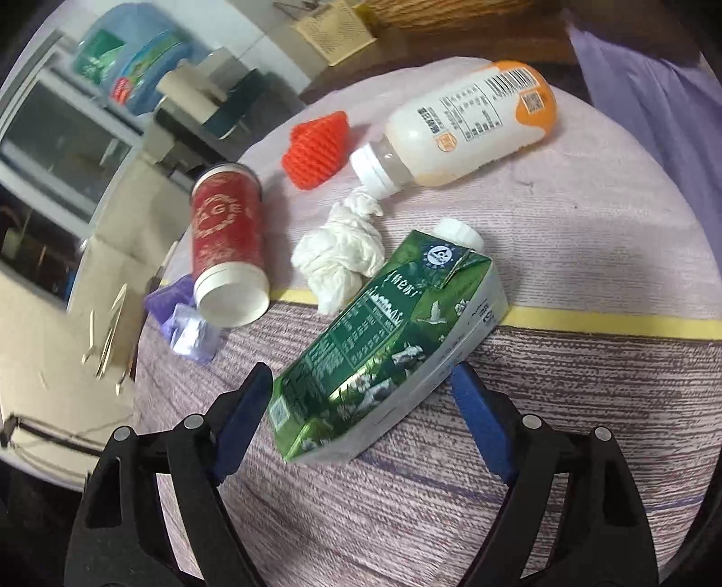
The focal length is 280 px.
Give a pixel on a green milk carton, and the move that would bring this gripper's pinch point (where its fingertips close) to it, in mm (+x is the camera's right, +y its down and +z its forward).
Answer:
(384, 343), offset (7, -18, -30)

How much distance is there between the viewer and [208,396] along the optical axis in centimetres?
23.6

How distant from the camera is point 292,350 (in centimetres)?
19.7

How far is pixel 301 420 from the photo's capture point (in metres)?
0.103

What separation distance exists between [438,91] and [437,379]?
0.162 m

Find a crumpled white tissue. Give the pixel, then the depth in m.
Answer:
[339,253], 0.165 m

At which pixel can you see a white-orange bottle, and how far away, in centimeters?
(469, 131), 13.0 centimeters

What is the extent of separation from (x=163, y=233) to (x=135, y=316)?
0.384 m

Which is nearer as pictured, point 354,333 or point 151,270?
point 354,333

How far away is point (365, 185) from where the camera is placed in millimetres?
170

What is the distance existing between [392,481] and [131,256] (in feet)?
3.360

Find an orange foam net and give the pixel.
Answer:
(316, 149)

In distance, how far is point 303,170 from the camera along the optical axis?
248mm

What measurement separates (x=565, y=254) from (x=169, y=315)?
0.360 metres

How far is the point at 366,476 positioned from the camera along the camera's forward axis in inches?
5.15

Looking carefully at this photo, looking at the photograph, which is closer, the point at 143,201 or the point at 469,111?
the point at 469,111

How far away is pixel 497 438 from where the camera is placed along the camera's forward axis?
6.7 cm

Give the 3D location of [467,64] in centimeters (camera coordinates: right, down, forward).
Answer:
(12.1, -26.0, 22.1)

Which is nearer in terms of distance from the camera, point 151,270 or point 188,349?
point 188,349

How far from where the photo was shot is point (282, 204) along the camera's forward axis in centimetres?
28.7

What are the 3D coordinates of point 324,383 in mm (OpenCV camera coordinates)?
(-15, 36, 105)
